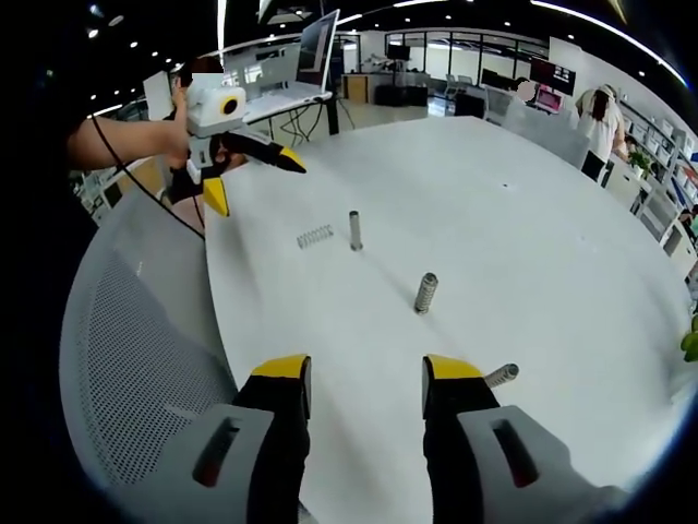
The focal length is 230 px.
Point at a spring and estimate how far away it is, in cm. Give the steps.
Pixel: (321, 234)
Endpoints: (298, 244), (332, 228)
Size in pixels = sqrt((332 - 298)**2 + (244 - 228)**2) = 38 px
True size ~ 5.5 cm
Distance from the camera = focal length * true size / size in pixels = 230 * 5.5 / 38 = 33.3 cm
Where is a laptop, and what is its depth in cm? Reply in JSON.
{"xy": [309, 86], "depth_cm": 52.2}
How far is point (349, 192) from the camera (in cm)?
41.3
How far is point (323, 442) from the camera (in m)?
0.156
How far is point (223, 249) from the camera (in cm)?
33.1
